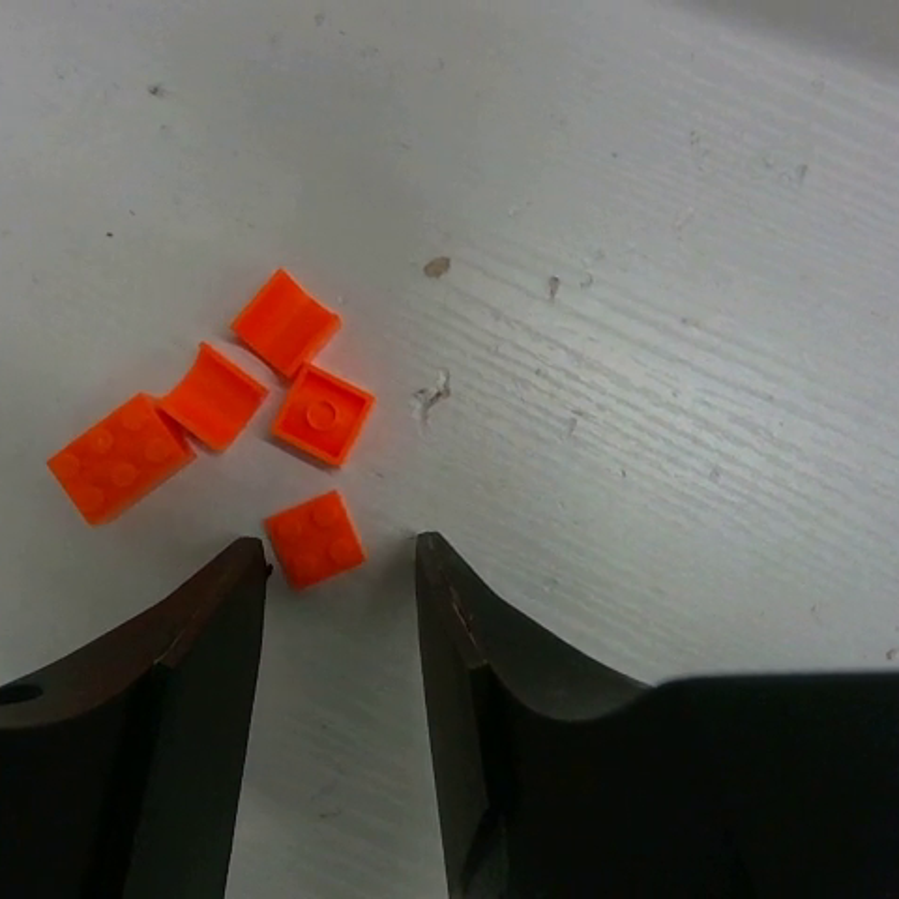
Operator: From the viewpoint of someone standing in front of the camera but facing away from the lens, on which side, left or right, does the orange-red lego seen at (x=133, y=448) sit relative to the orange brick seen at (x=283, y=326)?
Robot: left
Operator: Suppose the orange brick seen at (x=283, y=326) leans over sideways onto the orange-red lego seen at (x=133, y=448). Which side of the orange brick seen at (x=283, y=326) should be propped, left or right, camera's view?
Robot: left
